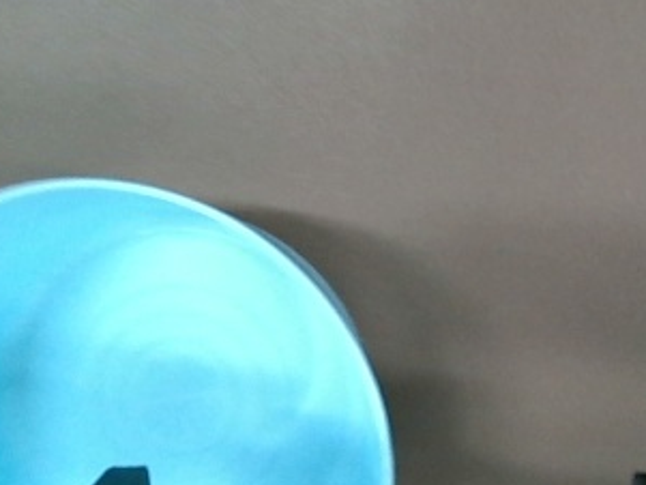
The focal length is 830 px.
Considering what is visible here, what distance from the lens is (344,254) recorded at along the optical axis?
0.690 feet

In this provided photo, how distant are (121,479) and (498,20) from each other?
0.128 m

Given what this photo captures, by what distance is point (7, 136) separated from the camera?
22.2 centimetres

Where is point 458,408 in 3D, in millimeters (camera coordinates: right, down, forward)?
(35, 42, 211)

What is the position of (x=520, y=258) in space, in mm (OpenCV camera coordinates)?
(49, 4, 202)

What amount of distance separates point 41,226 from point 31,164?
3.3 cm

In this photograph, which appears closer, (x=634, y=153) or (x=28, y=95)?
(x=634, y=153)

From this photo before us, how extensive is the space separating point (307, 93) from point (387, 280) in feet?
0.165

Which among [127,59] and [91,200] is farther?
[127,59]

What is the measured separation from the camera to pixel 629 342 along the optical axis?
20.0 centimetres

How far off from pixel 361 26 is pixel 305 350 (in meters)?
0.080

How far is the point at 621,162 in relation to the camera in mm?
194

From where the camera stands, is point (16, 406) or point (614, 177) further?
point (16, 406)

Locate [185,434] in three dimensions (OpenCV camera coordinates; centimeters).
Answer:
(-3.4, 4.8, 22.0)

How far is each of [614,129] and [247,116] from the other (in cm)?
9.0

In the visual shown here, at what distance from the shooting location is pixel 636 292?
19.8cm

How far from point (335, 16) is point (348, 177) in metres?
0.039

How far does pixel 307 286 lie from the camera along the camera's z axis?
0.554 feet

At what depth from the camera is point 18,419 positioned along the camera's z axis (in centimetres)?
22.3

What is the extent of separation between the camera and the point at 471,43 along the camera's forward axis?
19.6 cm

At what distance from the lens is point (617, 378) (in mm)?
202
